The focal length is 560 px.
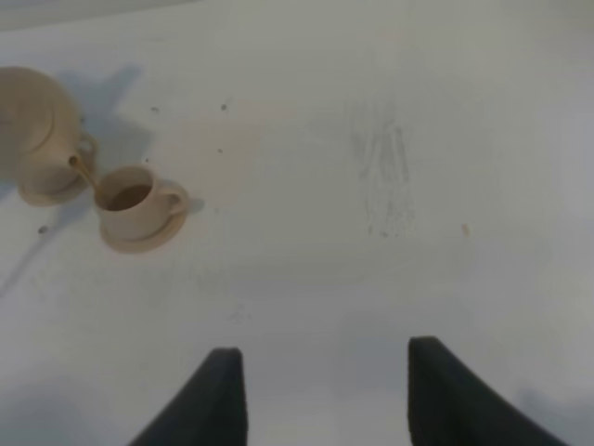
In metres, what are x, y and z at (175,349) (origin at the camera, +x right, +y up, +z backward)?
(-0.083, -0.086, -0.392)

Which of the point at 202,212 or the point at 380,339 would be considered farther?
the point at 202,212

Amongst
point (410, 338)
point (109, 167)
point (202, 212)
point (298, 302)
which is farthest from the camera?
point (109, 167)

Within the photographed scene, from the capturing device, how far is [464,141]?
479 mm

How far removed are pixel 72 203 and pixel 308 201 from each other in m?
0.210

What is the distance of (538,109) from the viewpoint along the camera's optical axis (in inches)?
19.29

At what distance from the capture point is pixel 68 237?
1.550 ft

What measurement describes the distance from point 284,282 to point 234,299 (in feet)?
0.128

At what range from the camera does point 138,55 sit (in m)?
0.633

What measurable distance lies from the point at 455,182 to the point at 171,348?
254 millimetres

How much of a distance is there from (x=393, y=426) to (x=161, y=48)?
1.586 feet

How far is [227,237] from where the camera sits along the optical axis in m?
0.450

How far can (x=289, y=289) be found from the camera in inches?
16.16

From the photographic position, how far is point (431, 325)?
14.84 inches

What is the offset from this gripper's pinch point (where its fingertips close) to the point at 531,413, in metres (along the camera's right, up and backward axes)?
(0.135, -0.079, -0.214)

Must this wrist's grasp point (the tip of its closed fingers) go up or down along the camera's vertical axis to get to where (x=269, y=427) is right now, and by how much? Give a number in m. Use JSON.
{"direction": "down", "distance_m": 0.094}

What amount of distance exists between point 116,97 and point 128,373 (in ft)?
1.047

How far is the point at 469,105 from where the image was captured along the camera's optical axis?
1.660ft

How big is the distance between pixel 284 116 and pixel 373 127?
8.7 cm

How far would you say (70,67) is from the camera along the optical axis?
63.5cm

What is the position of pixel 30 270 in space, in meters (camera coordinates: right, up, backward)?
(-0.213, -0.035, -0.454)

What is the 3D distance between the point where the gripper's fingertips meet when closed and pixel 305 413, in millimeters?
247

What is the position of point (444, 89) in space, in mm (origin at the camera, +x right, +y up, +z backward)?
(139, 128, -524)

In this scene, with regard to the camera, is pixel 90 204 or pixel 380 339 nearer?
pixel 380 339

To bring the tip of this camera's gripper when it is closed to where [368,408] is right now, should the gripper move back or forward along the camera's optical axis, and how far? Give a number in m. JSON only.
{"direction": "forward", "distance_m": 0.228}

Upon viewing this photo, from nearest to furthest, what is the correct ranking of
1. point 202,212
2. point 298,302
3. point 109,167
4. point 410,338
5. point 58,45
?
point 410,338 < point 298,302 < point 202,212 < point 109,167 < point 58,45

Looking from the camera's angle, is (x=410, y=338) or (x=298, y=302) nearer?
(x=410, y=338)
